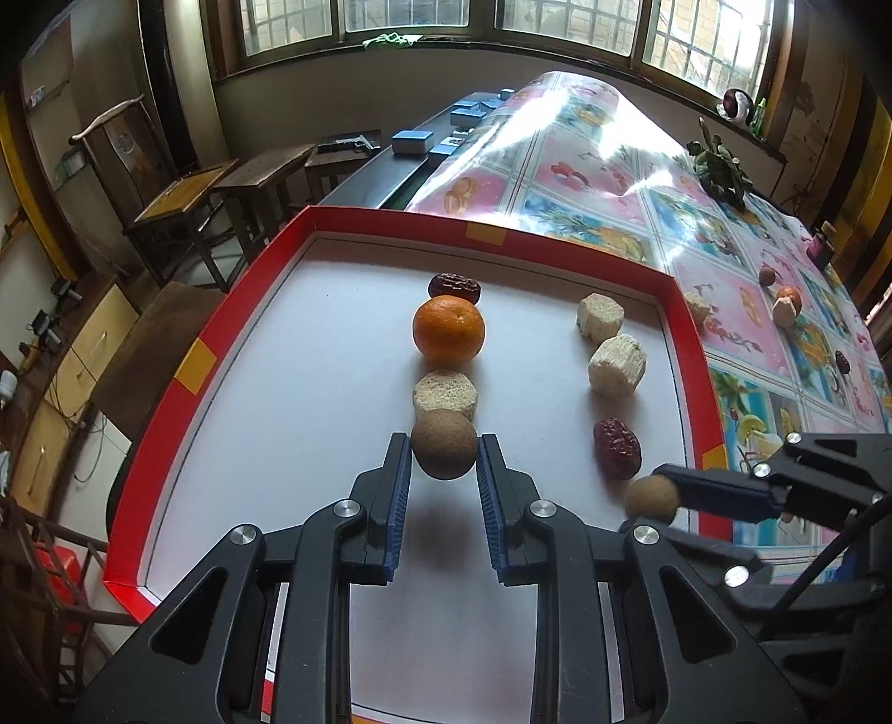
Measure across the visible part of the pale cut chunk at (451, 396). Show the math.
Physical size ≈ 2.7 cm
Edge pixels: (412, 396), (478, 396)
Size in the image = 478 − 412 = 66 px
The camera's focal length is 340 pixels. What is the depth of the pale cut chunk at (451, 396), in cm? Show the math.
Depth = focal length × physical size ÷ size in the image = 340 × 2.7 ÷ 66 = 13.9 cm
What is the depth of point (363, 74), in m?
1.007
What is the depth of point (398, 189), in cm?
28.2
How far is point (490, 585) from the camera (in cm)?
11.3
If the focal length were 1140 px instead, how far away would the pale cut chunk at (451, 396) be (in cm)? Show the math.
Depth = focal length × physical size ÷ size in the image = 1140 × 2.7 ÷ 66 = 46.6 cm
